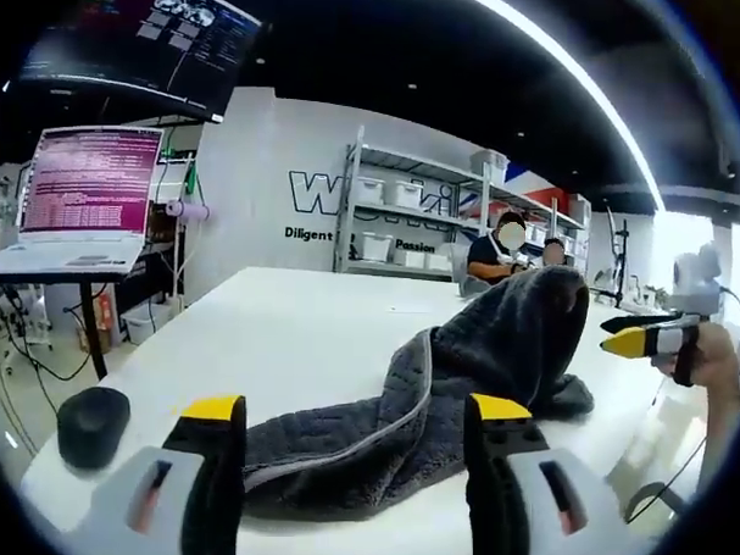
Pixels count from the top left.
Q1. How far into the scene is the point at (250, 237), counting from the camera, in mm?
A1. Its depth is about 2498 mm.

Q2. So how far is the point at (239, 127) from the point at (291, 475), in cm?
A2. ~299.6 cm

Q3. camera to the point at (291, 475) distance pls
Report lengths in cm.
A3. 11.2 cm.

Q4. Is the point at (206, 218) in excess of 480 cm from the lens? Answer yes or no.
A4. no

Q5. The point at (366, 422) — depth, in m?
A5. It's 0.201 m away.

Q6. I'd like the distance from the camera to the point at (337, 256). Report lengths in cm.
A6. It's roughly 277.4 cm from the lens.

